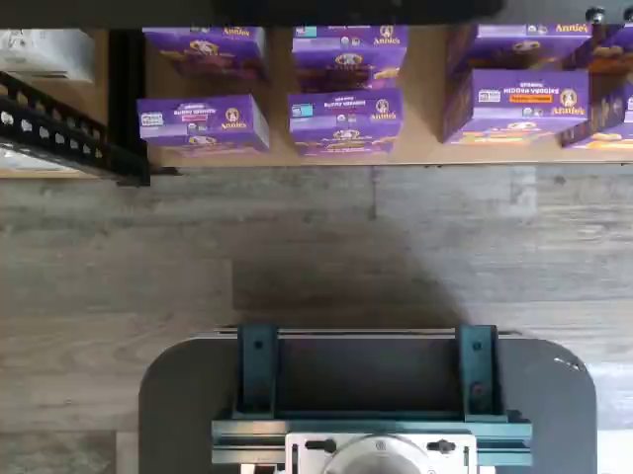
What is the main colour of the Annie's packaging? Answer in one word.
Purple
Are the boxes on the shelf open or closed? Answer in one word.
Closed
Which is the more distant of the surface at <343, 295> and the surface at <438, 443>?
surface at <343, 295>
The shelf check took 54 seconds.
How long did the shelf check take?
The shelf check took 54 seconds.
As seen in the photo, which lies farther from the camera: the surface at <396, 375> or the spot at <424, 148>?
spot at <424, 148>
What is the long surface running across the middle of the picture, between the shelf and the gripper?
It is a floor with a grey wood-plank look.
